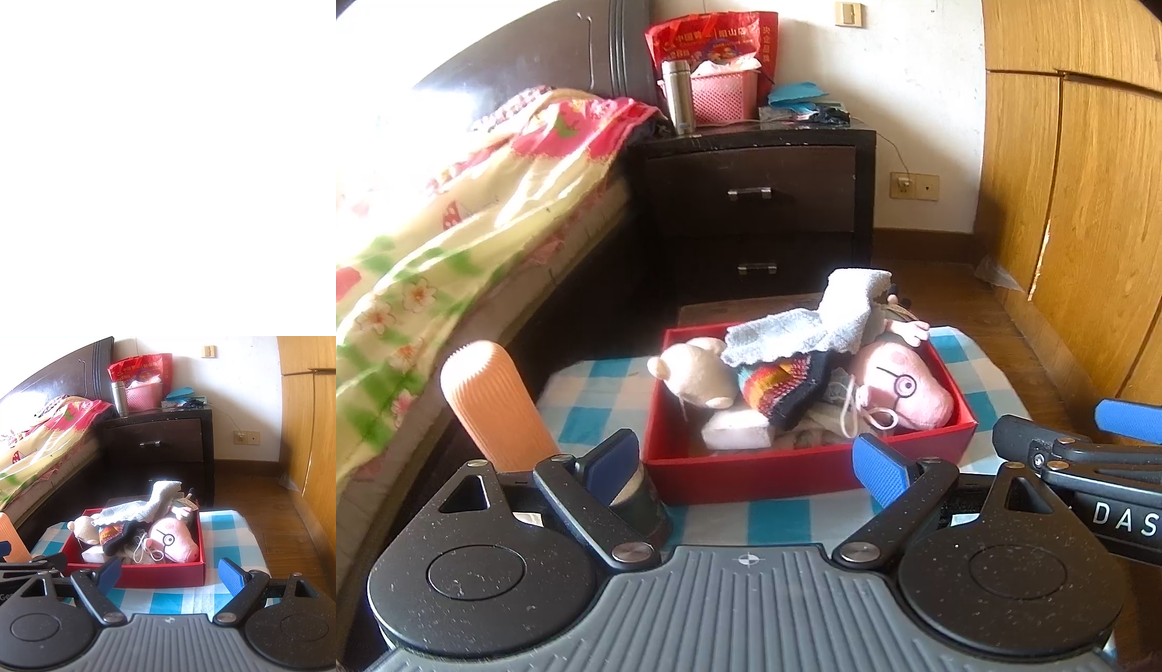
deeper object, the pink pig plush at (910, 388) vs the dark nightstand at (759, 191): dark nightstand
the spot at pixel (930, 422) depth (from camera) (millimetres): 312
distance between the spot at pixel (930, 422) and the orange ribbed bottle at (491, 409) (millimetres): 349
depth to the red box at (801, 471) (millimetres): 305
